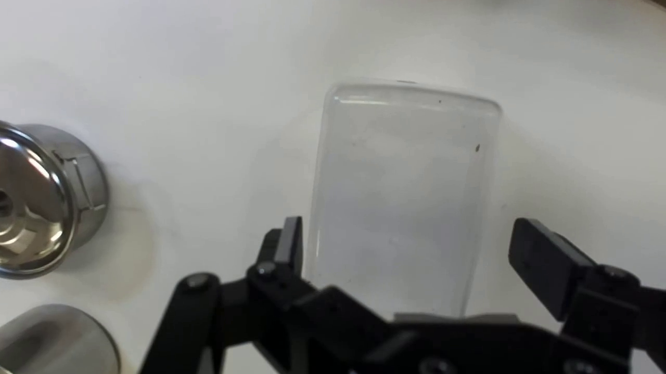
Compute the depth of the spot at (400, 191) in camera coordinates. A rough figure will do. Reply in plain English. Approximately 236 mm.
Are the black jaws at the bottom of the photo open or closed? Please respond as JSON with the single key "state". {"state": "open"}
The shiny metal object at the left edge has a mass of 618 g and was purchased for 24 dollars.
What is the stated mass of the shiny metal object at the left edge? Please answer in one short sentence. Its stated mass is 618 g.
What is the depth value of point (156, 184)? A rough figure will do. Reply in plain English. I'd estimate 254 mm.
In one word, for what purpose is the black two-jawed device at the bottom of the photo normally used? Grasping
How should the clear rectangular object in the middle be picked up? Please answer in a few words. Gently, by its opposite sides.
